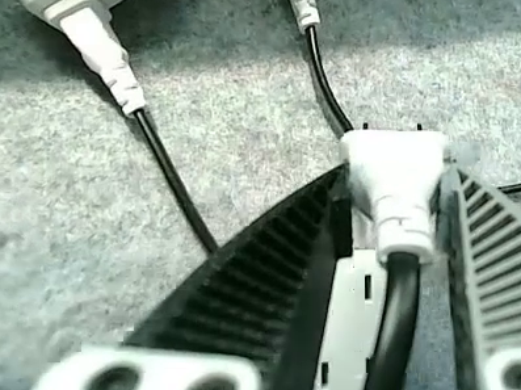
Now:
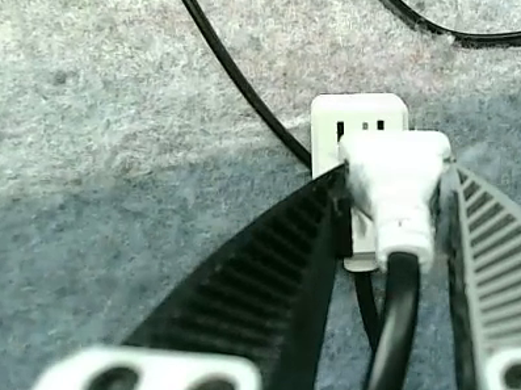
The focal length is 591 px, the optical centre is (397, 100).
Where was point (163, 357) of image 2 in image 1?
on the gripper
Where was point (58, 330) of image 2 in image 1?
out of view
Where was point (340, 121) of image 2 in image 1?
hidden
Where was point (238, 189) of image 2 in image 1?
hidden
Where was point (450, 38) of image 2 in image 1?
hidden
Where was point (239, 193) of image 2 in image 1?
hidden
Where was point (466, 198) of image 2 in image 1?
on the gripper
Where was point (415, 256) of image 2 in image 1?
on the gripper
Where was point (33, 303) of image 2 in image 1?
out of view
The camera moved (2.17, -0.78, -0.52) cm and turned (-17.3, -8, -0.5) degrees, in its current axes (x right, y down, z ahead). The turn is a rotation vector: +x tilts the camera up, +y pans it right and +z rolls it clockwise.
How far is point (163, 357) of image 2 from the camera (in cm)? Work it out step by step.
In image 1: it moves with the camera, so can't triangulate
Depth ≈ 7.5 cm
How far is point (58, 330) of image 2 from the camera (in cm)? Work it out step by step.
In image 1: out of view, so can't triangulate
Depth ≈ 18.0 cm
